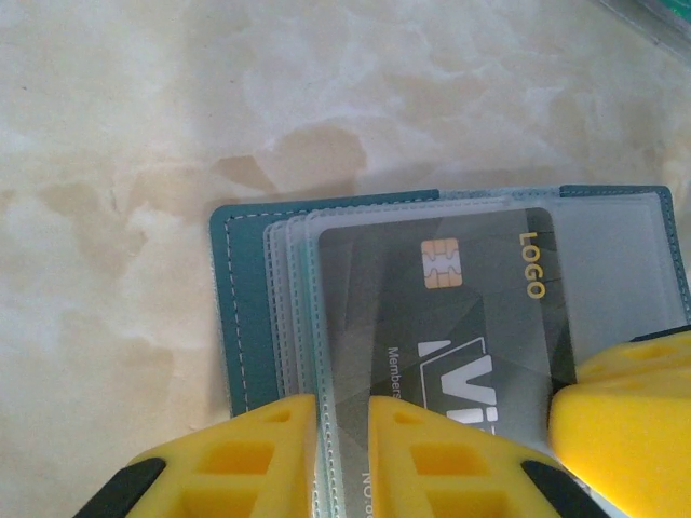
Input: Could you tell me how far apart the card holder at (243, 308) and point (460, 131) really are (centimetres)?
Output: 8.7 centimetres
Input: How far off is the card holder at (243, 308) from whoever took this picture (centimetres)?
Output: 9.5 centimetres
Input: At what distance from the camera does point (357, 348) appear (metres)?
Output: 0.096 metres
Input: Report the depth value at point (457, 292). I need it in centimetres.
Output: 9.9 centimetres
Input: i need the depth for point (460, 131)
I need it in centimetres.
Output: 13.2 centimetres
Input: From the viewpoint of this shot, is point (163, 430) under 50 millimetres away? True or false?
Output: False
